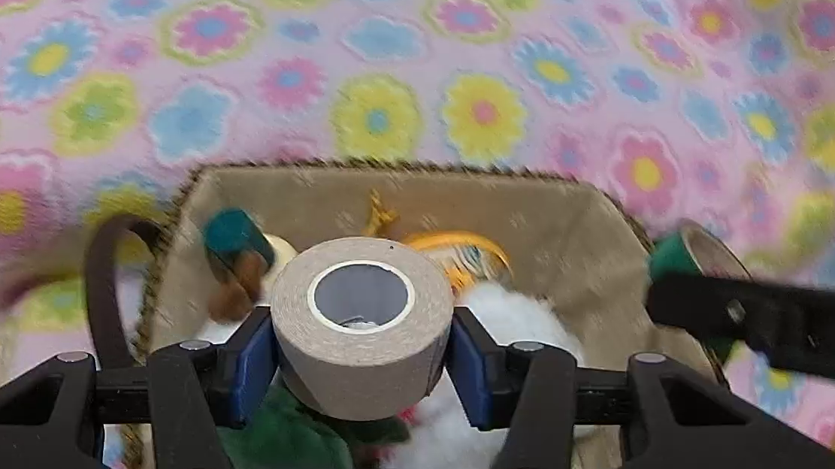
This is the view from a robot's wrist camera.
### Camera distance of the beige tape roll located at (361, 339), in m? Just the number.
0.127

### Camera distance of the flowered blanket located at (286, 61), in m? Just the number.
0.327

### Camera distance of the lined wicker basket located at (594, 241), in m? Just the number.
0.296

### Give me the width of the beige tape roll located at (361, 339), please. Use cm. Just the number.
4.2

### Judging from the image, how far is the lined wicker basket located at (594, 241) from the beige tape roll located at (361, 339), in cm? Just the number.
21.3

